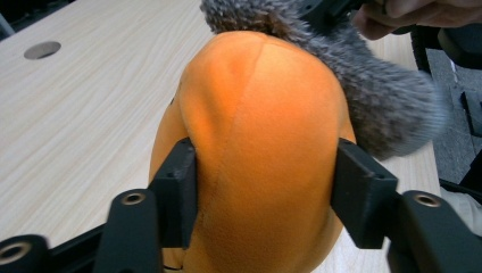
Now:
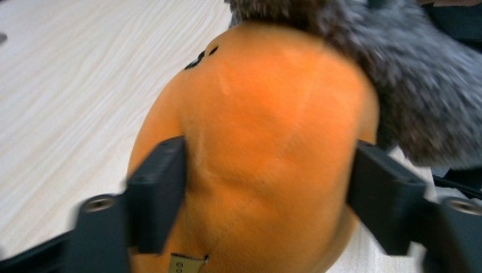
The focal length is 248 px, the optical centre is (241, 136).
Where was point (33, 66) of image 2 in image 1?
[84, 71]
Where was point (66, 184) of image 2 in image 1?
[118, 173]
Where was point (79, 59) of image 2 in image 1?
[121, 65]
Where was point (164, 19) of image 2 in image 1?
[195, 29]
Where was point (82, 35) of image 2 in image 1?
[123, 44]
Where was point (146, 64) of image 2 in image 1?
[180, 71]
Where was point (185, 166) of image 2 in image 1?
on the gripper
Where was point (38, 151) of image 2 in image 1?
[93, 145]
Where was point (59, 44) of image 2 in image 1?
[104, 52]
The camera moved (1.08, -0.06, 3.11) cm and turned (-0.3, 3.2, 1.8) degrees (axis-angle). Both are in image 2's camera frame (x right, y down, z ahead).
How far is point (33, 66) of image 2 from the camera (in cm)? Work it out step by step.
Match in image 1: (84, 71)
Lens distortion: small
Without the rotation = (84, 71) rotated by (0.3, -3.2, -1.8) degrees = (62, 72)
Disparity in x = 62 - 33 = 29 px
Pixels from centre = 62 - 241 = -179 px
Depth = (focal length · move right - pixels from centre · move ahead) / disparity = (248 · 1.08 - (-179) · 3.11) / 29 = (267.84 - (-556.69)) / 29 = 824.53 / 29 = 28.4 cm
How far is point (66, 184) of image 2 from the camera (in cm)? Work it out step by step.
Match in image 1: (118, 173)
Lens distortion: small
Without the rotation = (118, 173) rotated by (0.3, -3.2, -1.8) degrees = (102, 177)
Disparity in x = 102 - 66 = 36 px
Pixels from centre = 102 - 241 = -139 px
Depth = (focal length · move right - pixels from centre · move ahead) / disparity = (248 · 1.08 - (-139) · 3.11) / 36 = (267.84 - (-432.29)) / 36 = 700.13 / 36 = 19.4 cm
